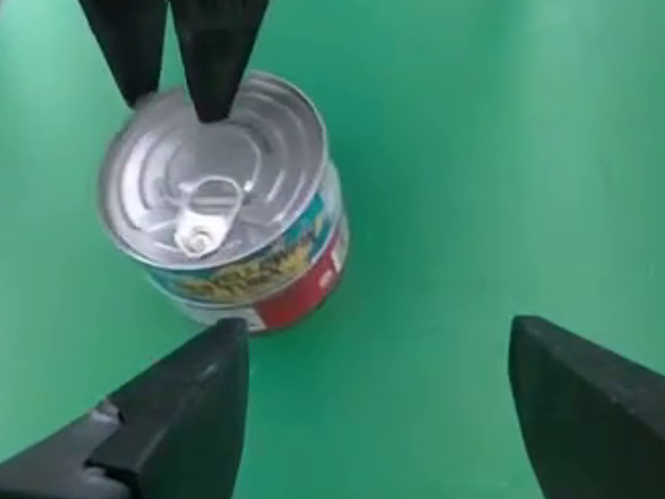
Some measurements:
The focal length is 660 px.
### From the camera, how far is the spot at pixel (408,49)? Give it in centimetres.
Somewhere near 33.3cm.

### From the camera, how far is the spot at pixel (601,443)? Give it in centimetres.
Somewhere near 7.9cm.

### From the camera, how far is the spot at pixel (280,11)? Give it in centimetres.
Somewhere near 36.3cm.

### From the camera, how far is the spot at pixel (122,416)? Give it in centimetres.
Somewhere near 7.1cm.

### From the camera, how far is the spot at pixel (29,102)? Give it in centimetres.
Somewhere near 35.9cm.

